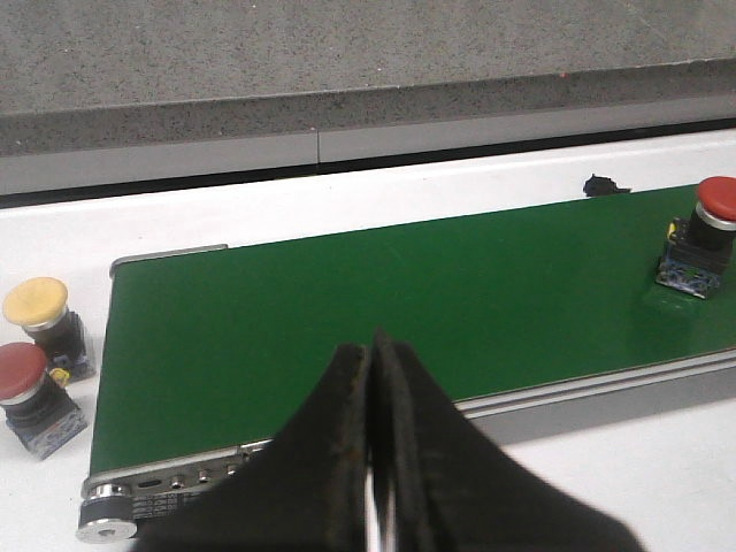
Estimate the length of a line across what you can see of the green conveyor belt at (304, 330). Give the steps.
Real size ≈ 36.6 cm
Edge pixels: (103, 370), (655, 261)
Size in the image = sqrt((655 - 103)^2 + (370 - 261)^2) = 563 px
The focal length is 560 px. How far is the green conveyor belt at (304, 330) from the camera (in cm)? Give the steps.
Distance from the camera = focal length * real size / size in the image = 560 * 36.6 / 563 = 36.4 cm
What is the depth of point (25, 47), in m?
0.540
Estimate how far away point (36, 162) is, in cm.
50.5
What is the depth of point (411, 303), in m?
0.370
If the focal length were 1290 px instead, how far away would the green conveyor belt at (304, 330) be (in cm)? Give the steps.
Distance from the camera = focal length * real size / size in the image = 1290 * 36.6 / 563 = 83.9 cm
